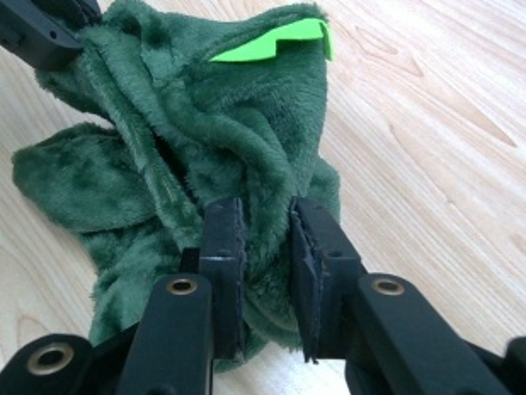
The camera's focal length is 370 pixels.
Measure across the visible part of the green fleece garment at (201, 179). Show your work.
Actual span: about 15.7 cm
Opposite edges: (13, 174), (337, 183)
Apparent span = sqrt((337 - 13)^2 + (183 - 174)^2) = 324 px
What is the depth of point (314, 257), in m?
0.080
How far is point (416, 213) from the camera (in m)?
0.202
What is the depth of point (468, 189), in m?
0.209
